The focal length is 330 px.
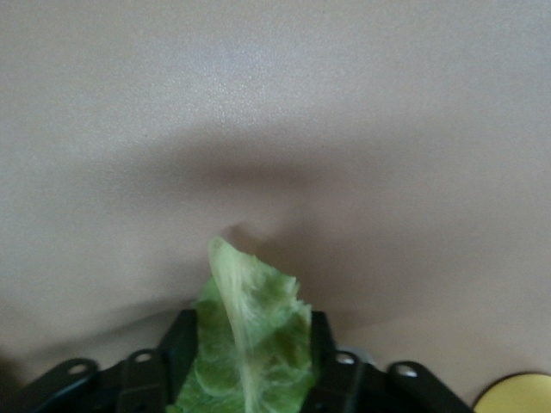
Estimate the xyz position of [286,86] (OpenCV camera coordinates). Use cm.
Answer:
(0.4, -5.3, 14.4)

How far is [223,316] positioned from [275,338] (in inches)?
0.98

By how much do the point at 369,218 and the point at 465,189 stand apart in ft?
0.16

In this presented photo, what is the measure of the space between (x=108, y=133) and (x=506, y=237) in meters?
0.20

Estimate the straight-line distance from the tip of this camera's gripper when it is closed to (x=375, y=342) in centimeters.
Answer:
6.3

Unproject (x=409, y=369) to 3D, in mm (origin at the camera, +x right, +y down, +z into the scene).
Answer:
(42, 51, 105)

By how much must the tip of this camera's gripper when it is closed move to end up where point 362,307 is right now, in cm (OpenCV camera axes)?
(5.3, -0.9, 0.4)

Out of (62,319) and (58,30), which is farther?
(62,319)

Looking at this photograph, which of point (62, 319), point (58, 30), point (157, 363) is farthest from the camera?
point (62, 319)

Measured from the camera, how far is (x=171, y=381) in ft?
0.40

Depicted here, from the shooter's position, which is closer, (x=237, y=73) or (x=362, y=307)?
(x=237, y=73)

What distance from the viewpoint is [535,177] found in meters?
0.16

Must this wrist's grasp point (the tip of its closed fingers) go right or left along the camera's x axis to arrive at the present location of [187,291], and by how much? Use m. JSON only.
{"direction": "left", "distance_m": 0.033}

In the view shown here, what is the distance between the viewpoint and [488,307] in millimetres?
172

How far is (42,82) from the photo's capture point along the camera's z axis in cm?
13.9

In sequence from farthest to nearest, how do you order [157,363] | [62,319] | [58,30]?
[62,319]
[58,30]
[157,363]

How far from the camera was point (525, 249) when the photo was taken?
167 mm

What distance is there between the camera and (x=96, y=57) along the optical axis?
0.452 feet

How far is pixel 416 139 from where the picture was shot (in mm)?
152

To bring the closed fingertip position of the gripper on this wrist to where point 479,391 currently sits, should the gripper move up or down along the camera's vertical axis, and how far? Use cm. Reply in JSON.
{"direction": "down", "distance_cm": 4.1}

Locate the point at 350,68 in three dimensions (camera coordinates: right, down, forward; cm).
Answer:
(3.2, -6.1, 14.4)

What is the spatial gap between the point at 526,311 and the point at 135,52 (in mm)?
228

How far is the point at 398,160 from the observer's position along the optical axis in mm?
153

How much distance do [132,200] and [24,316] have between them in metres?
0.08

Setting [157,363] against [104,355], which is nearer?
[157,363]

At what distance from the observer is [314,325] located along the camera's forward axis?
140 millimetres

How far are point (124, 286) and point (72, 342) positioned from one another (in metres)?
0.04
